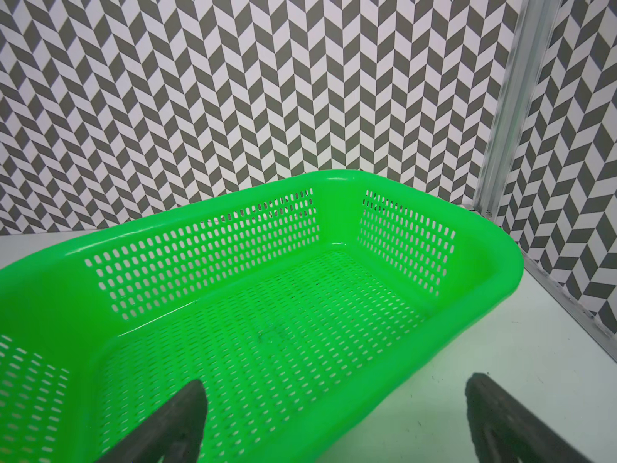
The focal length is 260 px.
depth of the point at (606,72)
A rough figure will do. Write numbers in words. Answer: two hundred sixty-six millimetres
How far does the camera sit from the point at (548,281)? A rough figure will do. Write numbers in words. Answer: three hundred forty-six millimetres
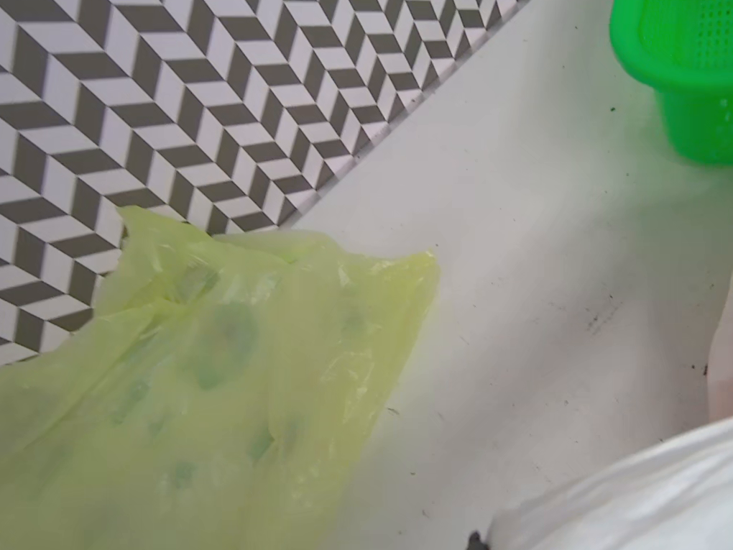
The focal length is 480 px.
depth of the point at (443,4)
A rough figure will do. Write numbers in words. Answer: four hundred seventy millimetres
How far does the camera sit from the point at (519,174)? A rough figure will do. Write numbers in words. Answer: three hundred seventy millimetres
